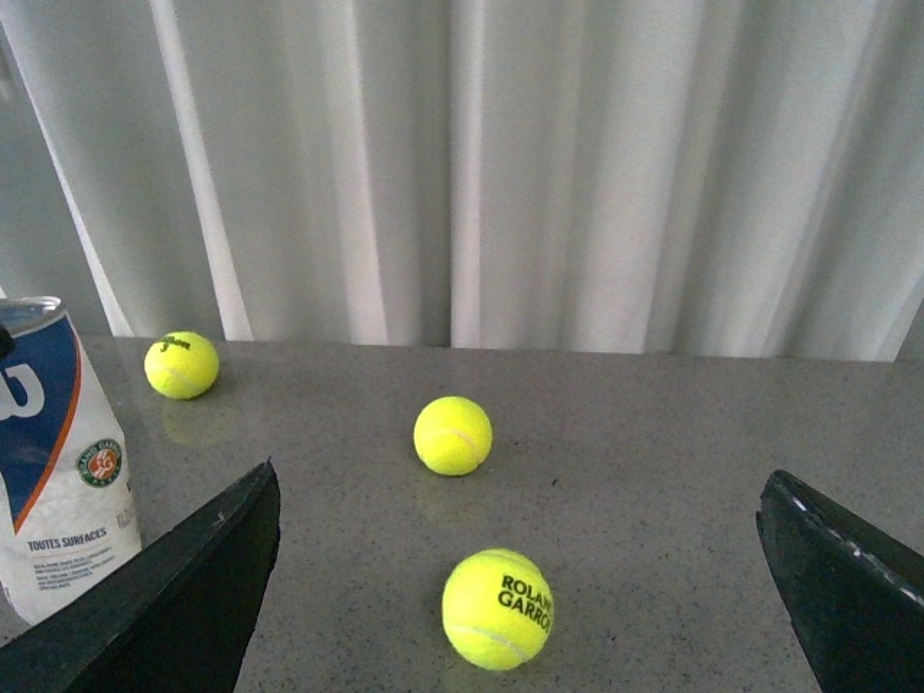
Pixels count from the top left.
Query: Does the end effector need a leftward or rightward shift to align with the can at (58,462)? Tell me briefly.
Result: Left.
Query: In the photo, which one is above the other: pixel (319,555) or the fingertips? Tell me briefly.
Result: In the photo, the fingertips are above pixel (319,555).
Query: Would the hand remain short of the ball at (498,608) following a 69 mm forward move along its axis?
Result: yes
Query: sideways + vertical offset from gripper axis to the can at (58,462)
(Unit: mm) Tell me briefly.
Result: Shift 225 mm left and 134 mm down.
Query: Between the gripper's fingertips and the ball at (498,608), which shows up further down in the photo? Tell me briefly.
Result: The ball at (498,608) is further down in the photo.
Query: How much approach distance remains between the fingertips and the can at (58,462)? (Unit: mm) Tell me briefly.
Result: Approx. 158 mm.
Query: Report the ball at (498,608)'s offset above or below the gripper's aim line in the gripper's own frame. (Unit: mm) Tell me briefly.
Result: It's 225 mm down.
